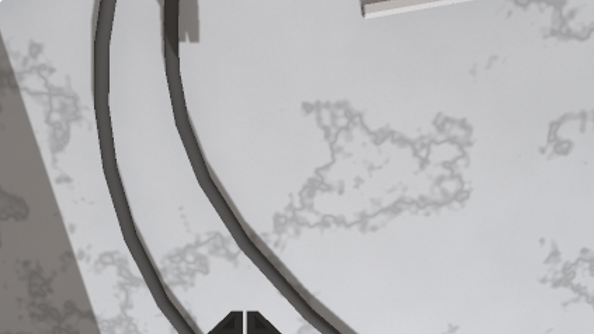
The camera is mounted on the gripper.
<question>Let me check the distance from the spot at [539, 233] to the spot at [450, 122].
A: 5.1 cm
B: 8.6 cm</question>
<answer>A</answer>
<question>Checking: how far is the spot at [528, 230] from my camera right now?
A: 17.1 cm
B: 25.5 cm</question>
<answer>A</answer>
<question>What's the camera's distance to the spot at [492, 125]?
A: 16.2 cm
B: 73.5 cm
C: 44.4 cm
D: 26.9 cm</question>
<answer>A</answer>
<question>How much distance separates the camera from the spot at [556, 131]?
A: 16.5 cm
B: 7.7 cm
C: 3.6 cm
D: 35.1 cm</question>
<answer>A</answer>
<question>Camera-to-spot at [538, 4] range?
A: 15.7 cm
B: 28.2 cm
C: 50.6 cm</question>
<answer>A</answer>
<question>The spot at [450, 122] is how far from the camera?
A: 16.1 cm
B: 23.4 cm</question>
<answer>A</answer>
